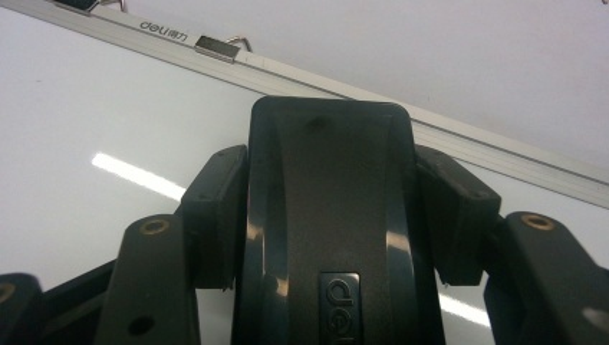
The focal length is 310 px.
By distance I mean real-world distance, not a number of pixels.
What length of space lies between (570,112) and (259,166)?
16.2cm

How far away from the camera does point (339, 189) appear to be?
81 millimetres

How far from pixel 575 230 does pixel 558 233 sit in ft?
0.25

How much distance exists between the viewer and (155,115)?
0.12m

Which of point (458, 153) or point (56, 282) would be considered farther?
point (458, 153)

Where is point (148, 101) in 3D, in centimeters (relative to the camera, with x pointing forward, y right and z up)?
(12.7, -6.3, 2.9)

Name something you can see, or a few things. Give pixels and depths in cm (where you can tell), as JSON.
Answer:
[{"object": "black whiteboard eraser", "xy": [331, 216], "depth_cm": 7.8}, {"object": "hanger clip", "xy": [216, 46]}]

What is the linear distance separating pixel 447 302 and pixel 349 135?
62 mm

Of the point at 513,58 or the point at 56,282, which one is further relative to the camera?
the point at 513,58

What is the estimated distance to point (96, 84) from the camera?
0.421 feet

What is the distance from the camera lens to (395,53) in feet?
0.52

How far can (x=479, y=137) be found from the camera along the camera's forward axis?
5.09 inches

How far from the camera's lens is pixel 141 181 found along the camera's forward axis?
113 millimetres

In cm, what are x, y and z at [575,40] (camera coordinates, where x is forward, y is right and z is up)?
(17.7, 15.4, 7.5)

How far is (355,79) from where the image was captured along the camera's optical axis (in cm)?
15.0

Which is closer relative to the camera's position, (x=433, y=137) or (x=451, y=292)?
(x=451, y=292)

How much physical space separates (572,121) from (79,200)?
216 millimetres

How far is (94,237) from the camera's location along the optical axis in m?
0.10
